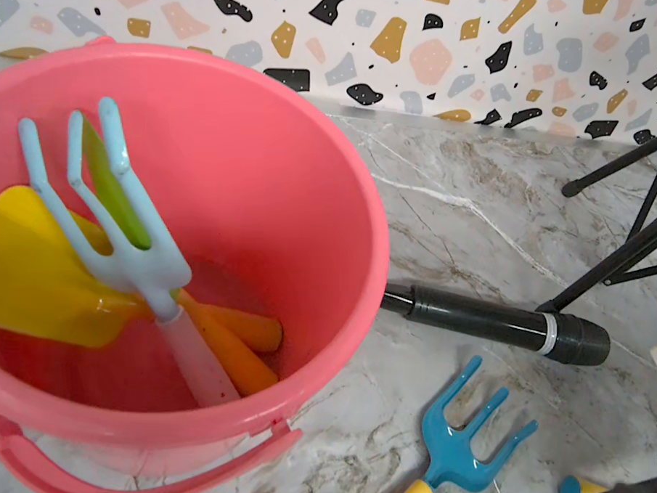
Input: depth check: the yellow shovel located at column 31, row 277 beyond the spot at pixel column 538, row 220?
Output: no
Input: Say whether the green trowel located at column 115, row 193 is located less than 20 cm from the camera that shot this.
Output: no
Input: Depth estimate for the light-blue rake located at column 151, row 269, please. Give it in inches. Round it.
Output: roughly 11 in
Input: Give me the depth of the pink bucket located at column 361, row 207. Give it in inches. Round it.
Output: roughly 11 in
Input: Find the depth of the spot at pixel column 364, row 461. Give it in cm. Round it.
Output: roughly 37 cm
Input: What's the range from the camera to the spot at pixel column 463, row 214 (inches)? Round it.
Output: roughly 21 in
